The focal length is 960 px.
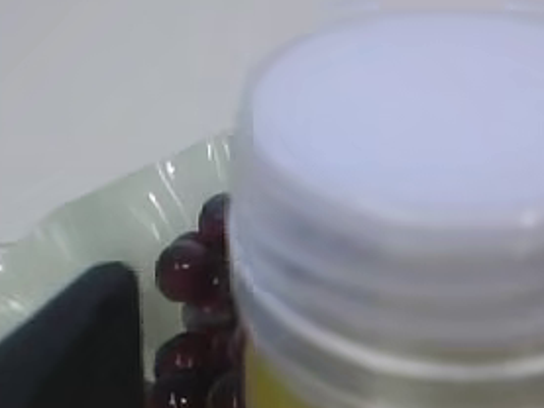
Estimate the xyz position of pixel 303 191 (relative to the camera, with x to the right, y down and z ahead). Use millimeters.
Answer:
(2, -1, 76)

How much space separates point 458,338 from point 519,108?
0.020 m

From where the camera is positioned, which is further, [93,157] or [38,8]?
[38,8]

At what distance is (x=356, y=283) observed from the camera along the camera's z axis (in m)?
0.075

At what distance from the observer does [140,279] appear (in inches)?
13.17

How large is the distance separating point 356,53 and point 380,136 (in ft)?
0.045

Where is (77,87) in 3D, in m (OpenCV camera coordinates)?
(-0.105, -0.064, 0.536)

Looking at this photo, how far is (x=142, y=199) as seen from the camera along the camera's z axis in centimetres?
35.2

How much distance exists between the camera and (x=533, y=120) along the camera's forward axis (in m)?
0.078

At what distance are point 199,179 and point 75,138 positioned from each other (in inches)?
5.90

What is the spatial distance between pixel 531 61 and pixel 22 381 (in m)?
0.055

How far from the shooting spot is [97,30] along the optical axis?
1.970ft

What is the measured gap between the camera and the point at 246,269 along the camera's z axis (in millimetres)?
86

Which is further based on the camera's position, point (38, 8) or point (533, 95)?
point (38, 8)

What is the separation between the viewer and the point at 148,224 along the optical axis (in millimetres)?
347

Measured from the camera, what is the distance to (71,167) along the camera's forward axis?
467mm

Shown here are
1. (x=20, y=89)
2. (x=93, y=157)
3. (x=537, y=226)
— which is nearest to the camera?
(x=537, y=226)

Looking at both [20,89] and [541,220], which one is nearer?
[541,220]

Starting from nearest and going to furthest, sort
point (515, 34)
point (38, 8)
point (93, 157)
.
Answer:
1. point (515, 34)
2. point (93, 157)
3. point (38, 8)

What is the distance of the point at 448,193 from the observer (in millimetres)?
72

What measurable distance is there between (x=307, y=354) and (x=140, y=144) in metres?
0.407

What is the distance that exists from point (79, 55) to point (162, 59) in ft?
0.159

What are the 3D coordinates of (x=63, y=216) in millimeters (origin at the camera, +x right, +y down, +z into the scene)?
(-68, 3, 332)
